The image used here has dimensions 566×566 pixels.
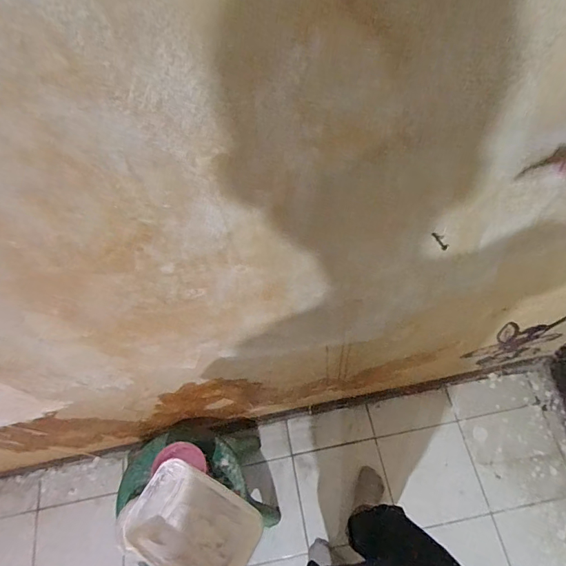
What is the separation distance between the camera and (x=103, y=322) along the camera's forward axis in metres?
0.627

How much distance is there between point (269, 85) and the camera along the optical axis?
340mm

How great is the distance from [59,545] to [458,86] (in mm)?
1733

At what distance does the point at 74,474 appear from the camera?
1438 mm

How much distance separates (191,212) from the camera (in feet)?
1.460

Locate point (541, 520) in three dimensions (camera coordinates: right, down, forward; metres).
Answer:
(0.822, 0.756, 1.220)

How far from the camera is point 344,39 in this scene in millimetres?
318

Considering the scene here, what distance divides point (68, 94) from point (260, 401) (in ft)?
3.512

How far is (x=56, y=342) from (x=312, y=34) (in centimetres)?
62.0

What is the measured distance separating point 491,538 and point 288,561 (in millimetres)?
640

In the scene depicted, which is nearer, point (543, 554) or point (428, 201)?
point (428, 201)

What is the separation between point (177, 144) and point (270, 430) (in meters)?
1.230

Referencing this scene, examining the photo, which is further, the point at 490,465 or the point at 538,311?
the point at 490,465

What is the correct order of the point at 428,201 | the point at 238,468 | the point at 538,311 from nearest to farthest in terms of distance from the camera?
the point at 428,201
the point at 538,311
the point at 238,468

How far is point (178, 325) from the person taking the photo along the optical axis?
685 mm

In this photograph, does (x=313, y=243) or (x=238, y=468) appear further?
(x=238, y=468)

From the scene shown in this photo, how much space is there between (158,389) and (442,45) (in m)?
0.863

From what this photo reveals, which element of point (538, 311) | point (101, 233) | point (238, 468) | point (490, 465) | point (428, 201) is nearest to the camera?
point (101, 233)

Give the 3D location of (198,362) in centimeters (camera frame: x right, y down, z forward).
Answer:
(-17.9, 17.2, 86.7)

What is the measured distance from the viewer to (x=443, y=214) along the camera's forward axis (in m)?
0.545

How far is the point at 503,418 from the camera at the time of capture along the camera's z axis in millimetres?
1367

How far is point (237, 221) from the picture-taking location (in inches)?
18.69

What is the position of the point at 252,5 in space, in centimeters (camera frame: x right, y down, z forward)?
(-2.0, -18.5, 28.6)
